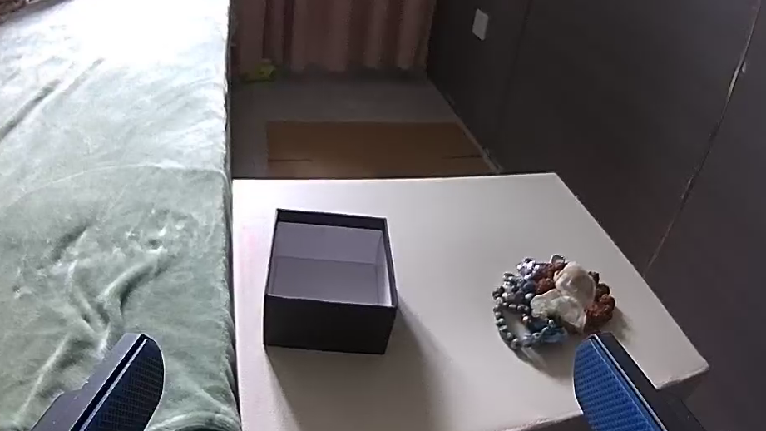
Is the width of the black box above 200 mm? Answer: No.
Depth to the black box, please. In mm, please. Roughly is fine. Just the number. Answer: 416
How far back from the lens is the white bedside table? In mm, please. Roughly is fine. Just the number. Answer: 376
